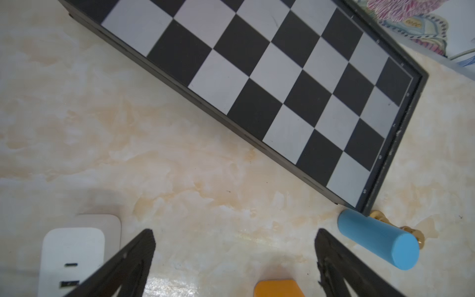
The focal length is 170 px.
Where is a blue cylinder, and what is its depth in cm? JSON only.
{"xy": [378, 239], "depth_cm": 14.9}
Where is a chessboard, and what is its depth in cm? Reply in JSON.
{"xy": [282, 77], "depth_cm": 14.4}
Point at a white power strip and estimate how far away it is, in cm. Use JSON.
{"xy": [74, 249], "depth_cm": 12.2}
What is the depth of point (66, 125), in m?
0.144
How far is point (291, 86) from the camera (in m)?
0.145
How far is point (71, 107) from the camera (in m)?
0.145
